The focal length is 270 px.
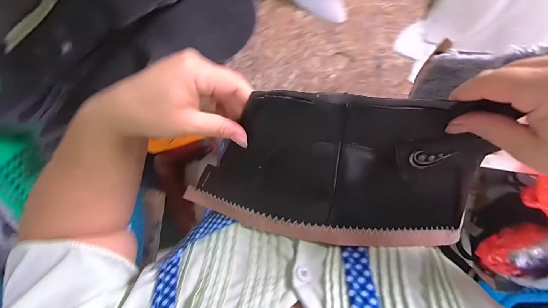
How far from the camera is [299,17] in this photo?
410 mm

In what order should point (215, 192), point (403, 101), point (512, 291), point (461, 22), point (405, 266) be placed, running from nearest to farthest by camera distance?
1. point (403, 101)
2. point (405, 266)
3. point (215, 192)
4. point (461, 22)
5. point (512, 291)

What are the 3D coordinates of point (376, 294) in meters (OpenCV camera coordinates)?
(0.079, 0.108, 0.210)

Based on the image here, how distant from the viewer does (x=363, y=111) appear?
0.21 metres

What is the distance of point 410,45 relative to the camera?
0.39 meters

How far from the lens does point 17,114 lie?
47.1cm

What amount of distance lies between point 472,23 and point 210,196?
405 millimetres

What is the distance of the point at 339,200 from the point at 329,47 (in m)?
0.27

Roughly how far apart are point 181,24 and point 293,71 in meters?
0.18

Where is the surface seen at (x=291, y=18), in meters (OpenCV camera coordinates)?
(0.027, -0.205, 0.412)

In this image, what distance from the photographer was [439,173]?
23.6cm

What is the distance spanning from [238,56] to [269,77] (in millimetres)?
61

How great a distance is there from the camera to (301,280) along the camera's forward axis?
221 millimetres

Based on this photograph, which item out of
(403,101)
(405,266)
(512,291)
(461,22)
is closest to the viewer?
(403,101)

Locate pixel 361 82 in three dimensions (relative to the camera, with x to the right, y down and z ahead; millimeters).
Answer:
(129, -106, 403)

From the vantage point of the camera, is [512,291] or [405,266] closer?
[405,266]

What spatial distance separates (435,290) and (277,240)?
0.13 meters

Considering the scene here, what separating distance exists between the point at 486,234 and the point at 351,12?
59.8 cm

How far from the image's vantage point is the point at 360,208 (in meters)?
0.23

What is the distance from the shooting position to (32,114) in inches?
18.15

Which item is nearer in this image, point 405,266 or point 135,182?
point 405,266

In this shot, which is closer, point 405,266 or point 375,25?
point 405,266

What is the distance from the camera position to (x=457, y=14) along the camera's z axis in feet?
1.21
